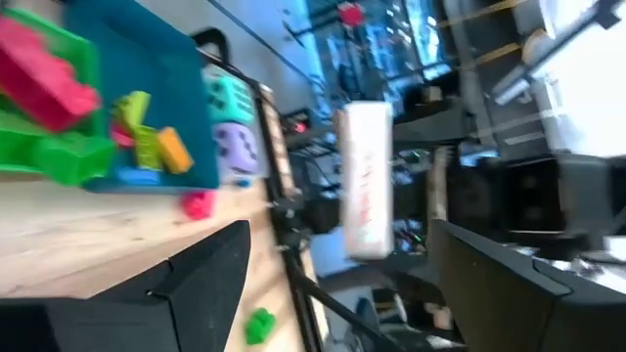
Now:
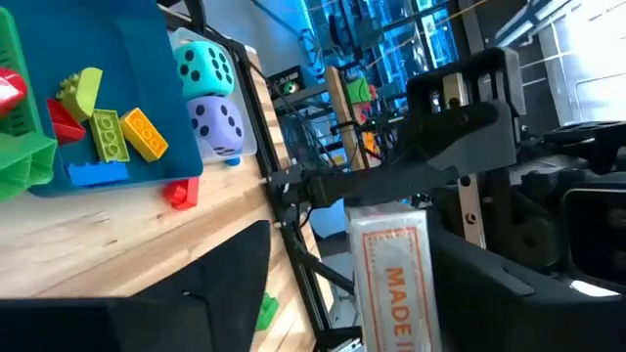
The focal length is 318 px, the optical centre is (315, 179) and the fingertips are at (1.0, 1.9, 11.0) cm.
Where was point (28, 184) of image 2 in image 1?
[91, 175]
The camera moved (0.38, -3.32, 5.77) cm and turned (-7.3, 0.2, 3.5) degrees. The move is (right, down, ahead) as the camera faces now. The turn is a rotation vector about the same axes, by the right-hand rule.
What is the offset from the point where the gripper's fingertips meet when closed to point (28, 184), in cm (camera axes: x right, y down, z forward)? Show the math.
In image 1: (91, 175)
Lens distortion: small
With the camera's turn undone = (91, 175) rotated by (7.3, -0.2, -3.5) degrees = (87, 148)
Disparity in x = 87 - 28 = 59 px
Pixels from centre = 87 - 315 = -228 px
Depth = (focal length * move right - pixels from centre * move ahead) / disparity = (318 * 0.38 - (-228) * 5.77) / 59 = (120.84 - (-1315.56)) / 59 = 1436.4 / 59 = 24.3 cm
Right of the camera ~ -22.2 cm
Down from the camera ~ 0.4 cm
Offset = (right, down, depth) - fingertips = (-22.2, 0.4, 24.3) - (1.0, 1.9, 11.0) = (-23.2, -1.5, 13.3) cm
Is that point where the fingertips would close? no
